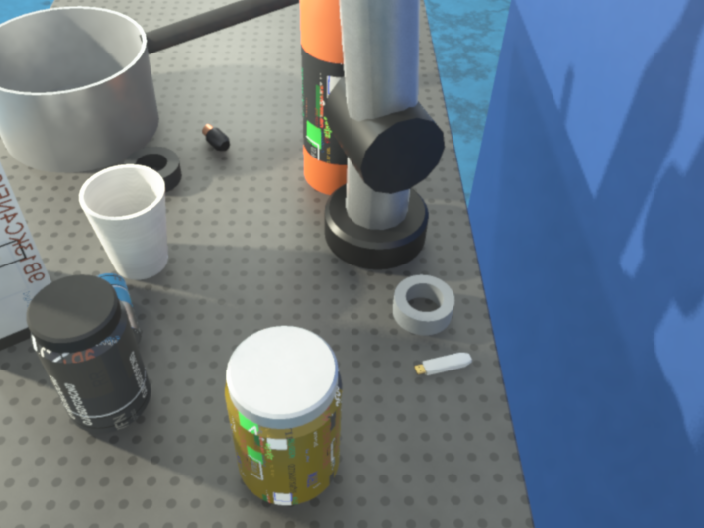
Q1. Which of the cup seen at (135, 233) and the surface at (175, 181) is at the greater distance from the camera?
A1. the surface at (175, 181)

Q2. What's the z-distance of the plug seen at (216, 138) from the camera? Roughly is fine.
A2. 729mm

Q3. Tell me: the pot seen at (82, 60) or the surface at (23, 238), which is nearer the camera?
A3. the surface at (23, 238)

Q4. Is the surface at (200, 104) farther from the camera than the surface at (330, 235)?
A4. yes

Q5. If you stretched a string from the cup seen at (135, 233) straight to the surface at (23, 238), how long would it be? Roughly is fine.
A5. 88mm

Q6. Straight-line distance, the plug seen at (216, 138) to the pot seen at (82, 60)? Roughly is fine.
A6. 207mm

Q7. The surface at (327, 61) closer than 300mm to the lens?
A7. no

